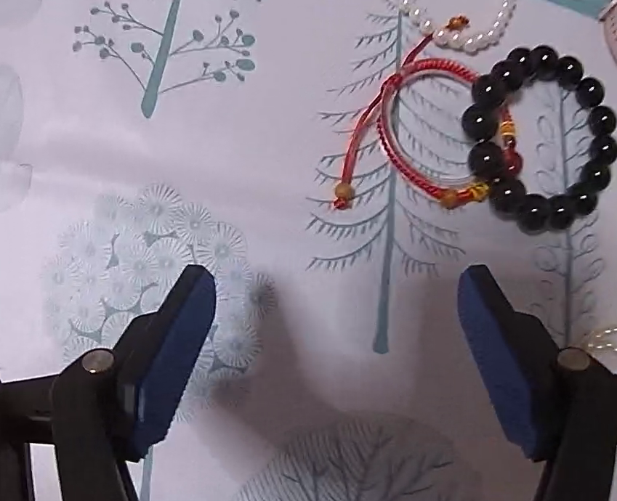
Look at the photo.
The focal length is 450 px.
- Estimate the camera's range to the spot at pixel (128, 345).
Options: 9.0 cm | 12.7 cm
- 9.0 cm
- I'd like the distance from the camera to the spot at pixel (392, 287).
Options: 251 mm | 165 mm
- 165 mm
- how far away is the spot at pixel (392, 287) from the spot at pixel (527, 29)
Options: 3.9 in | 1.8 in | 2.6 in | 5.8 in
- 5.8 in
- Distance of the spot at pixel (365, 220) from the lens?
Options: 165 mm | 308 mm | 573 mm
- 165 mm
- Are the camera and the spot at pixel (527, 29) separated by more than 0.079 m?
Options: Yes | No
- Yes
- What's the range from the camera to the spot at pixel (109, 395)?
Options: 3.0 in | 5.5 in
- 3.0 in
